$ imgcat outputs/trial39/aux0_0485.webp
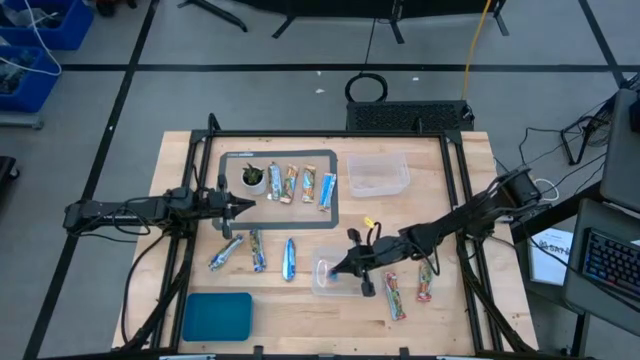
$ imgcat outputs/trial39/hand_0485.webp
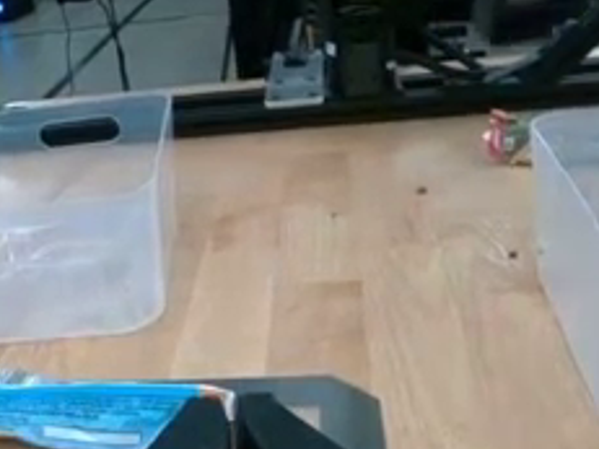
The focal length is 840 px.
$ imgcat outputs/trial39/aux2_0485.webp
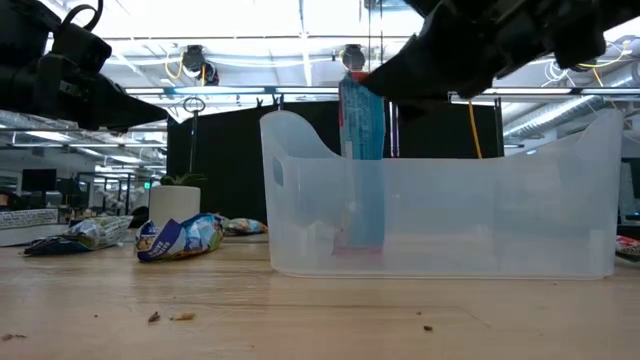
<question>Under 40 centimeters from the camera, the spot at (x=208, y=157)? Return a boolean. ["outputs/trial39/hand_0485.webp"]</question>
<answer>False</answer>
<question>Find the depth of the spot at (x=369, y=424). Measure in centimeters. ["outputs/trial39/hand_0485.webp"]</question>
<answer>36.7 centimeters.</answer>
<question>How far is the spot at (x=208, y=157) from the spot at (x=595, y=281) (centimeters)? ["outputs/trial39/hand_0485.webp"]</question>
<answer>39.5 centimeters.</answer>
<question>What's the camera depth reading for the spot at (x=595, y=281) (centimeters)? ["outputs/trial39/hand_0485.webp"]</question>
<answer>35.5 centimeters.</answer>
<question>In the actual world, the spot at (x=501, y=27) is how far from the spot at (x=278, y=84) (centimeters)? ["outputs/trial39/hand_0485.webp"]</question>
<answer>42.5 centimeters.</answer>
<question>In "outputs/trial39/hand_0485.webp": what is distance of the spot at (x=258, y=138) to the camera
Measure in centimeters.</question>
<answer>72.3 centimeters.</answer>
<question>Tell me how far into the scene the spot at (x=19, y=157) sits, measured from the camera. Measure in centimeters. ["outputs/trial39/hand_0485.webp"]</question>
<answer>61.1 centimeters.</answer>
